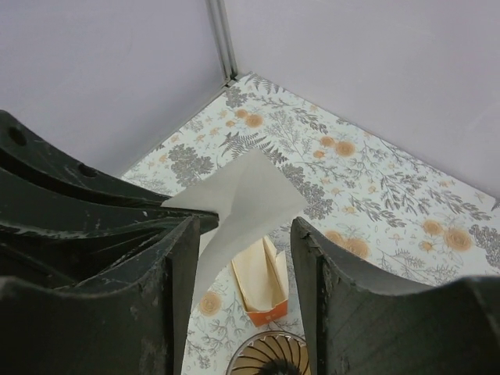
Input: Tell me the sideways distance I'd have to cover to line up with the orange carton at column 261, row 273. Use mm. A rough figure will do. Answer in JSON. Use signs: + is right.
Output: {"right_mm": 20}
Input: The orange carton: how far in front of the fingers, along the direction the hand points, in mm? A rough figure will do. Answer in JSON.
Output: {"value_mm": 94}
